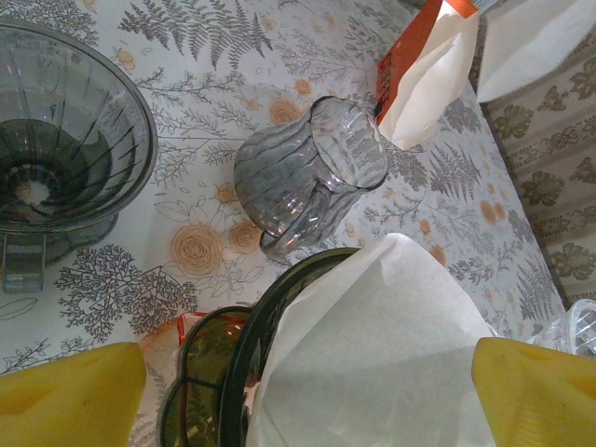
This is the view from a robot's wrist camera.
How far is the spot at column 17, row 45 from where the picture was taken?
(A) 28.2 inches
(B) 6.8 inches
(C) 3.3 inches
(D) 13.8 inches
B
I'd like the distance from the camera to the spot at column 528, row 164.
(A) 27.0 inches
(B) 54.6 inches
A
How far from the dark-rimmed dripper at column 265, row 312 is the spot at column 51, row 73?
(A) 7.0 inches
(B) 10.8 inches
A
In this picture, how far from the camera is the dark-rimmed dripper at column 265, row 312?
(A) 4.0 inches
(B) 6.1 inches
(C) 9.4 inches
(D) 2.6 inches
A
